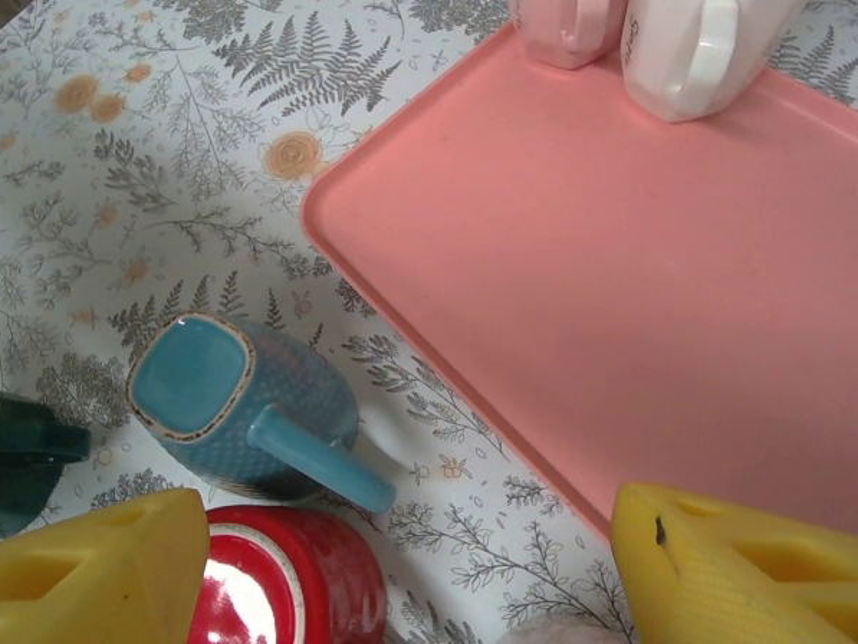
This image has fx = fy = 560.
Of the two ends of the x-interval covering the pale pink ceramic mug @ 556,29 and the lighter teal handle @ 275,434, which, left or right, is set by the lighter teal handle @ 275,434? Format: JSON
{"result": "left"}

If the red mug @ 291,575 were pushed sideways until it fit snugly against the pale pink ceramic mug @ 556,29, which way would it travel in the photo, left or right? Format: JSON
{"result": "right"}

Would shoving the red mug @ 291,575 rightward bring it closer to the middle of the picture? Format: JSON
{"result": "yes"}

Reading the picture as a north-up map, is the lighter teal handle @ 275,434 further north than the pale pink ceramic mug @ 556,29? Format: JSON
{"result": "no"}

